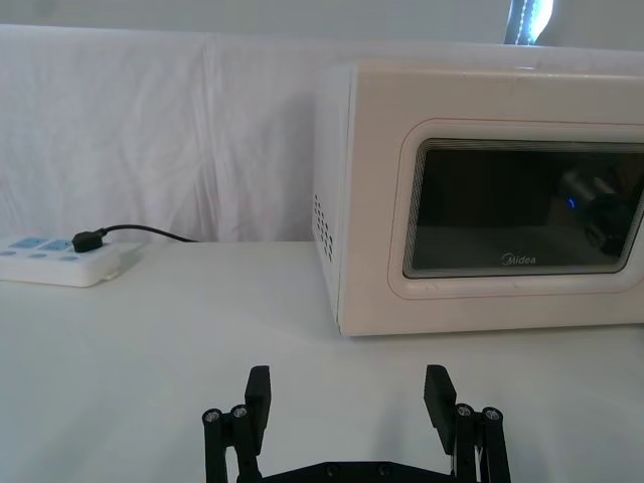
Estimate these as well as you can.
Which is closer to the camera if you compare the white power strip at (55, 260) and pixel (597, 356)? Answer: pixel (597, 356)
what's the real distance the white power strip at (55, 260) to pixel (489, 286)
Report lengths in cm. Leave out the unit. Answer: 49
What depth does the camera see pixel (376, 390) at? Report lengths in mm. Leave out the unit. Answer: 331
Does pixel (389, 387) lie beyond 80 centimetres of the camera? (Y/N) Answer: N
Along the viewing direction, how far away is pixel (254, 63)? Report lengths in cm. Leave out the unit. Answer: 60
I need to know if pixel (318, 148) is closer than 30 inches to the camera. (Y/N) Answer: Y
